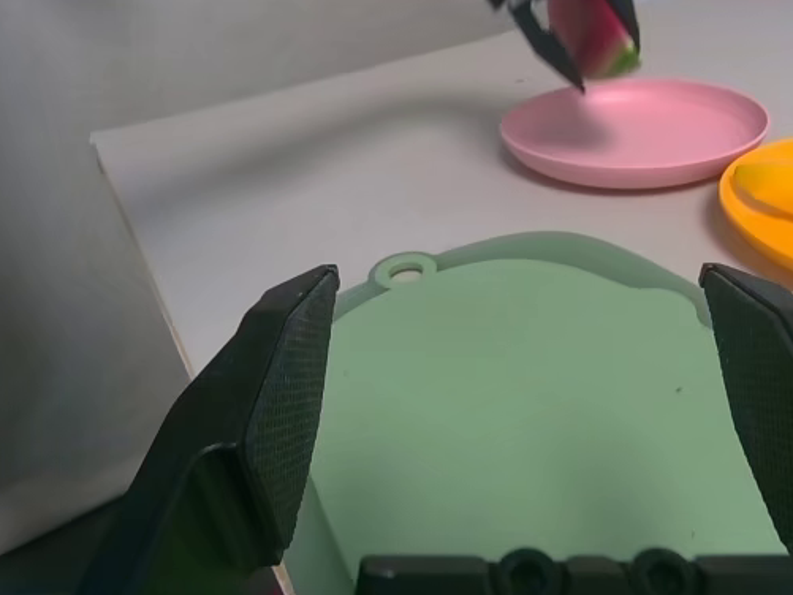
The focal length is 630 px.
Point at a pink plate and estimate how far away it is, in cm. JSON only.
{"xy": [637, 132], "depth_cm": 45.5}
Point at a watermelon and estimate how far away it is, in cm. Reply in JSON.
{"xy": [588, 27], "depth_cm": 40.2}
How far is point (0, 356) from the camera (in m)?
0.884
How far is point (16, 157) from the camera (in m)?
0.797
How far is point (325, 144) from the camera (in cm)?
51.4
